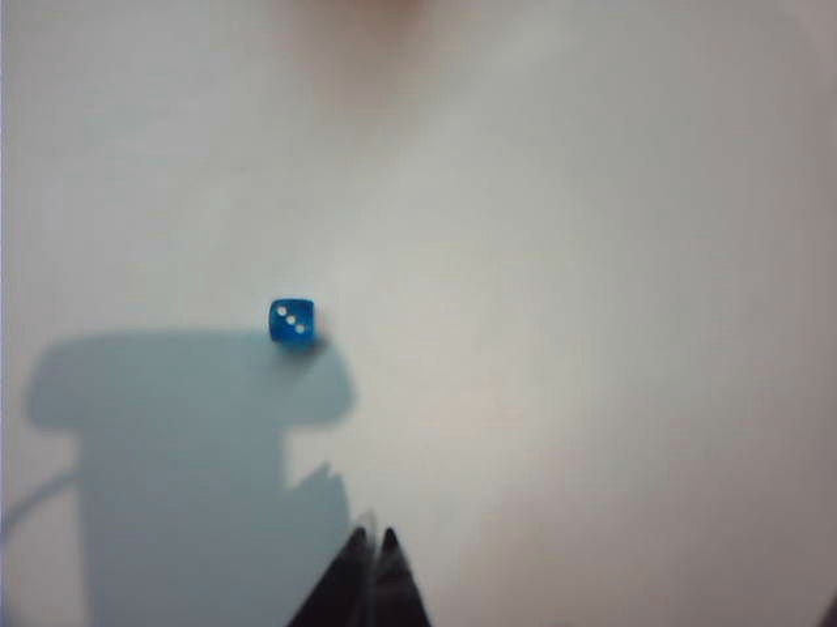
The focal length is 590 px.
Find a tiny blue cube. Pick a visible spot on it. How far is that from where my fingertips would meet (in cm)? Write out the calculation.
Where the fingertips would meet: pixel (371, 552), depth ≈ 9.5 cm
Tiny blue cube: pixel (292, 314), depth ≈ 16.1 cm
Forward = object depth − fingertip depth = 16.1 − 9.5 = 6.6 cm
Right of the fingertips ≈ -2.8 cm
Down from the fingertips ≈ -3.8 cm
Total distance = √(forward² + right² + down²) = √(6.6² + (-2.8)² + (-3.8)²) = 8.1 cm
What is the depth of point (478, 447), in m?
0.173
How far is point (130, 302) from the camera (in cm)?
16.7
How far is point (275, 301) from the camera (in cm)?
17.2
